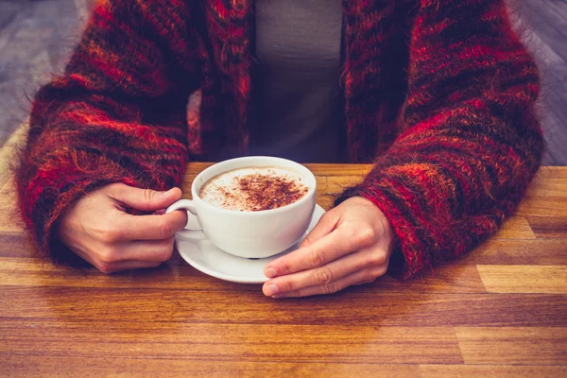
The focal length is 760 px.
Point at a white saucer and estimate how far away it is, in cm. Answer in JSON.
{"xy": [226, 260], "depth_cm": 71.2}
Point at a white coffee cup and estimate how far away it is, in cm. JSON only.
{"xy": [250, 224], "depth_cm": 66.9}
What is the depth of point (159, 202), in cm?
74.1
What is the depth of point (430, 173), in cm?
75.8
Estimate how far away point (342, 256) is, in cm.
70.0
